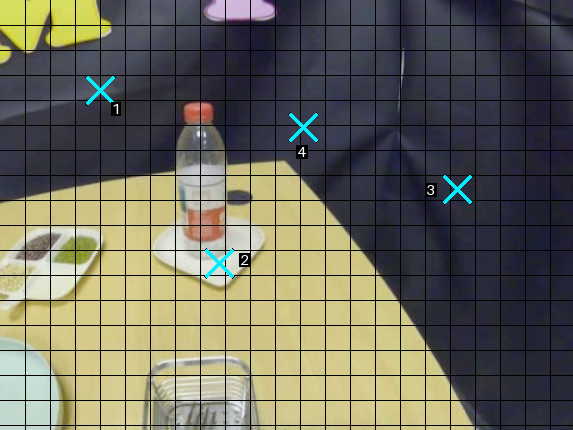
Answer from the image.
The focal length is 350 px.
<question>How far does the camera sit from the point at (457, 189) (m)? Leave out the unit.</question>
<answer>0.796</answer>
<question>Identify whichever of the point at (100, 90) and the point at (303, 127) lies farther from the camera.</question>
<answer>point at (303, 127)</answer>
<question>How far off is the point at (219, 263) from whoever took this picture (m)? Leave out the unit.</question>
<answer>0.448</answer>
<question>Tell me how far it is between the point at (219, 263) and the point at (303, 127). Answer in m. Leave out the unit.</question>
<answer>0.580</answer>
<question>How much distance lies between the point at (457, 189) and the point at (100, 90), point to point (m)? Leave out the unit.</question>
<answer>0.865</answer>
